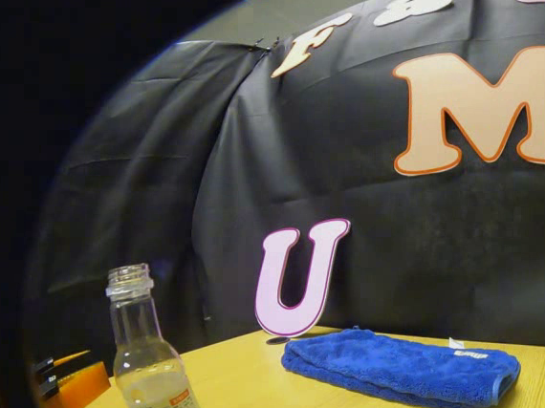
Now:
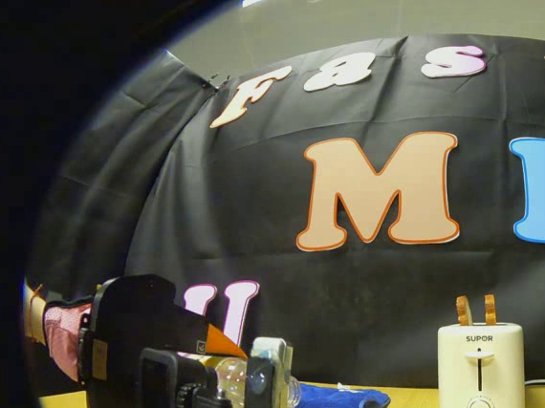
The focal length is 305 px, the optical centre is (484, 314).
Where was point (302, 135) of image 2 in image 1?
[385, 60]
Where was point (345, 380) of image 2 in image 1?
[457, 334]
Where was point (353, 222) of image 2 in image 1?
[468, 139]
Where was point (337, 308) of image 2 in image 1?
[453, 246]
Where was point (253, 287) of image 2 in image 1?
[343, 225]
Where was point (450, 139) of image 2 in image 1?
out of view
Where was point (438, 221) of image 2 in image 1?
out of view
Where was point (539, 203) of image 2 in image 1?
out of view
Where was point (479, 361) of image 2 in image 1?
out of view
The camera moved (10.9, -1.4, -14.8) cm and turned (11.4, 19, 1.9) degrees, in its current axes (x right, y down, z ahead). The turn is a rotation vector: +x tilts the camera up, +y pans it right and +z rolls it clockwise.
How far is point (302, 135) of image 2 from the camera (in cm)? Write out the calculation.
In image 1: (385, 60)
Lens distortion: too large to triangulate
Depth by eye ≈ 61.6 cm
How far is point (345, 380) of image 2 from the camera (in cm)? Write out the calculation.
In image 1: (457, 334)
Lens distortion: too large to triangulate
Depth by eye ≈ 73.7 cm
